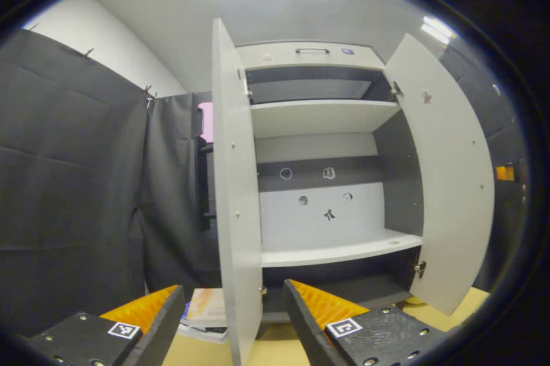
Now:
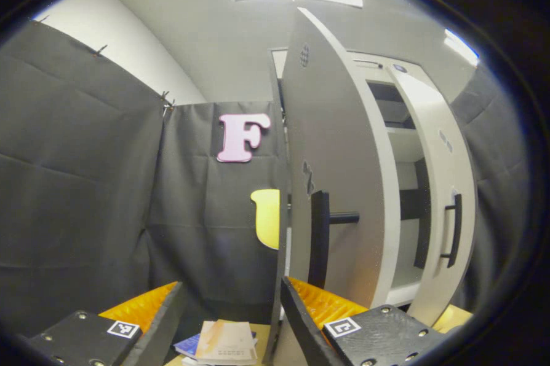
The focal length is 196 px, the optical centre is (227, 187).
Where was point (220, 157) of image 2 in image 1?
[200, 140]
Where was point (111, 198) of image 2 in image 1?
[105, 182]
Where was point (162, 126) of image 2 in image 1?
[146, 117]
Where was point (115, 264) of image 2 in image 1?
[112, 241]
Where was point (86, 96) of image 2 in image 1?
[78, 94]
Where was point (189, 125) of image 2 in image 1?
[170, 114]
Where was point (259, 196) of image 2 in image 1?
hidden
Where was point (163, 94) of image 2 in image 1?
[146, 89]
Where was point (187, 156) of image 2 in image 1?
[170, 141]
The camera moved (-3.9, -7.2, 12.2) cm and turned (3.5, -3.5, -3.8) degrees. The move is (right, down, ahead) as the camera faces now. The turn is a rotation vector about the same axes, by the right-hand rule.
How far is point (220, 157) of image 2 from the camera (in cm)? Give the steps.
In image 1: (200, 140)
Lens distortion: too large to triangulate
Depth by eye ≈ 104.6 cm
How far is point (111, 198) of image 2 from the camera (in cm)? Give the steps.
In image 1: (105, 182)
Lens distortion: too large to triangulate
Depth by eye ≈ 76.1 cm
